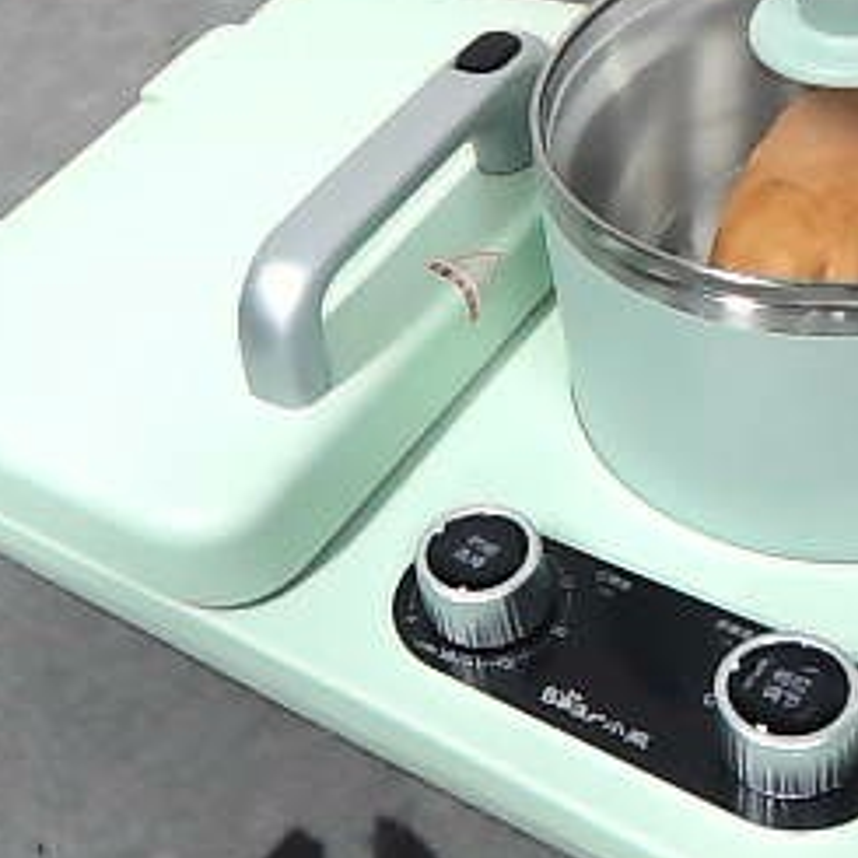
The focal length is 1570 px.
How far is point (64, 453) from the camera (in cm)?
44.1
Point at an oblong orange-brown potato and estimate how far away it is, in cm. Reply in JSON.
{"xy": [849, 183], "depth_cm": 37.1}
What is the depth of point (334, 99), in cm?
52.5
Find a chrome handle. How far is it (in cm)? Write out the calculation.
Location: (358, 232)
Edge pixels: (247, 369), (540, 44)
Size in pixels = sqrt((540 - 247)^2 + (369 - 44)^2) = 438 px
Physical size ≈ 12.8 cm
Depth = focal length * physical size / size in pixels = 1570 * 12.8 / 438 = 45.9 cm
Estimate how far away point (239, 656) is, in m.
0.433
